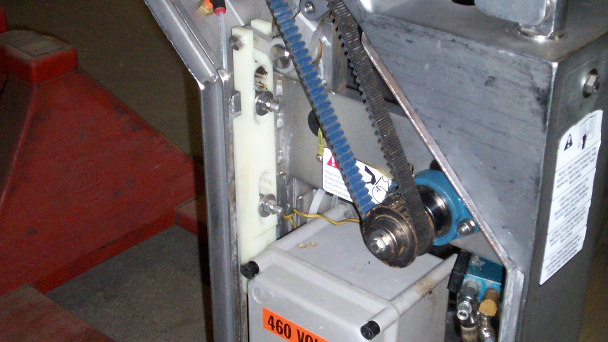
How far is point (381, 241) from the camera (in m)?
0.977
